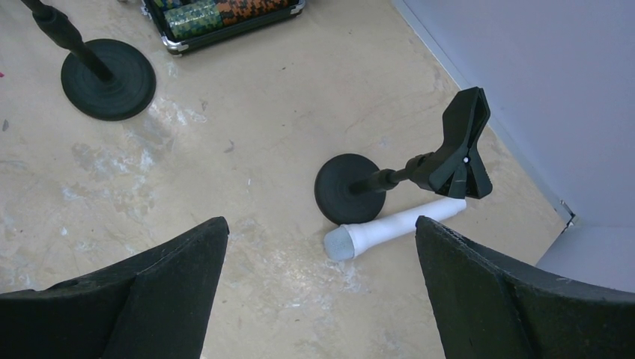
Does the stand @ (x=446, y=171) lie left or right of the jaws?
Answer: Right
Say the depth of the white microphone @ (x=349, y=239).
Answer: 17.2 inches
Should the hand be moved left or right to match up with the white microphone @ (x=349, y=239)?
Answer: Right
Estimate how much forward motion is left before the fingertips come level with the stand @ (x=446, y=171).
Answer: 3.1 inches
